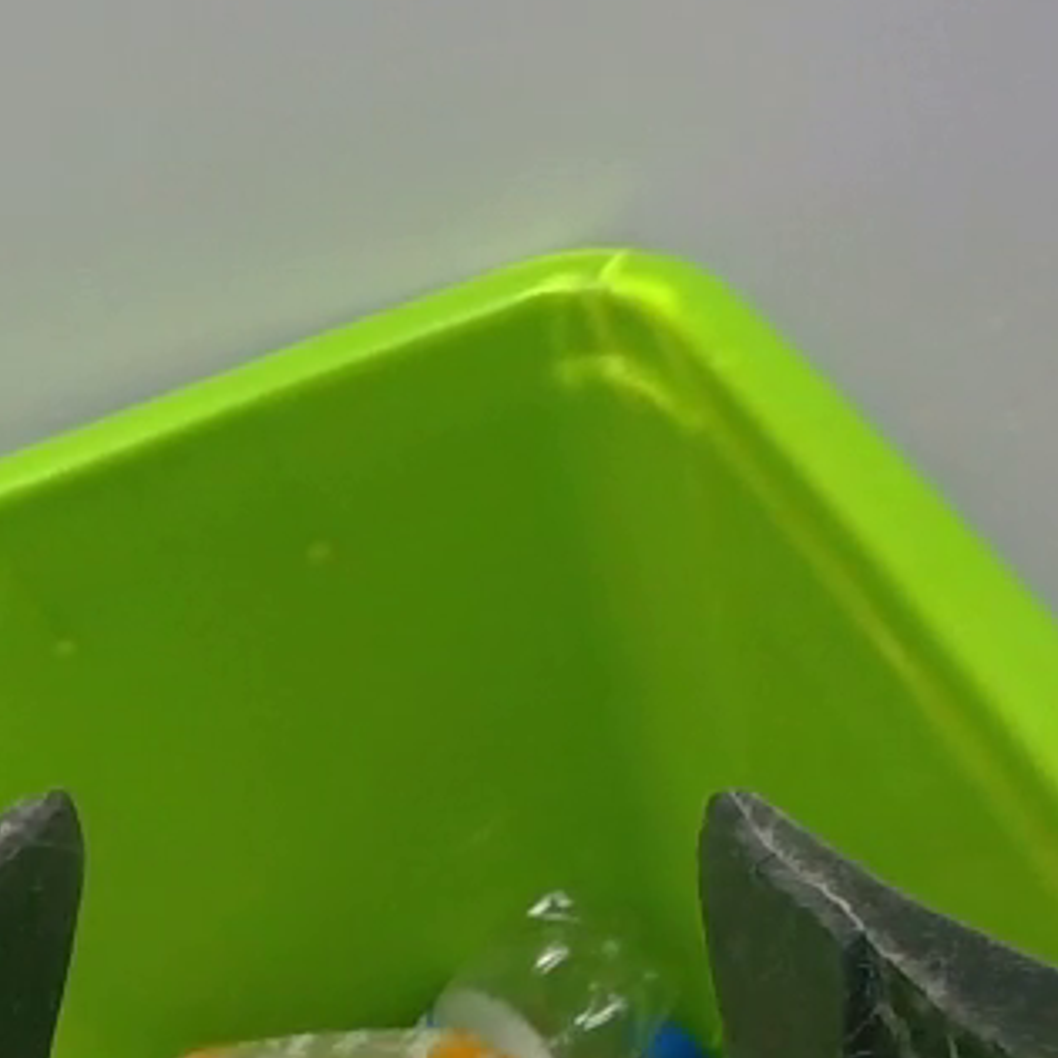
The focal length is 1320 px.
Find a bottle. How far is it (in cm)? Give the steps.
Pixel: (565, 995)
Endpoints: (489, 952), (640, 1052)
Size in pixels = √((640 − 489)² + (1052 − 952)²) = 181 px
Actual size ≈ 6.0 cm
Distance = focal length × actual size ÷ size in pixels = 1320 × 6.0 ÷ 181 = 43.8 cm
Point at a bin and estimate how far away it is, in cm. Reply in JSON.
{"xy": [394, 629], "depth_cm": 36.8}
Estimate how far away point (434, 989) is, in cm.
46.4
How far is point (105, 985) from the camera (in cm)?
42.5
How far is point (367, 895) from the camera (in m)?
0.429
